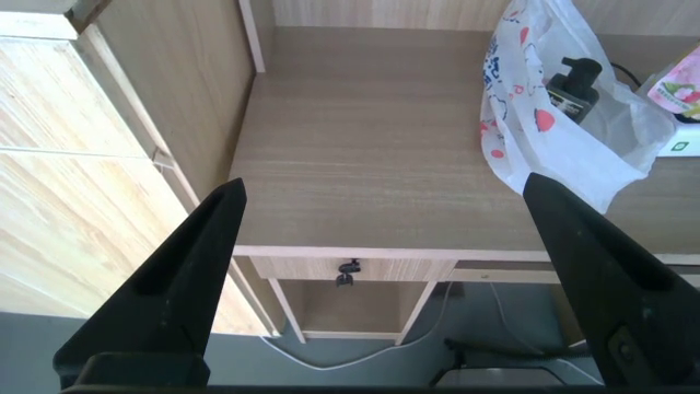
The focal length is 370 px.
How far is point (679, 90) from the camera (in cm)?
48.6
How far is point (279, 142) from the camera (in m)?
0.514
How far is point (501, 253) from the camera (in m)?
0.426
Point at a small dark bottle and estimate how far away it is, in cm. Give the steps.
Location: (574, 96)
Edges: (557, 74), (597, 99)
Span in the image = sqrt((597 - 557)**2 + (99 - 74)**2) = 47 px
Real span ~ 5.5 cm
Distance from the camera = focal length * real span / span in the image = 370 * 5.5 / 47 = 43.3 cm
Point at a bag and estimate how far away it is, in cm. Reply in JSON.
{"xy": [596, 154], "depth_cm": 39.0}
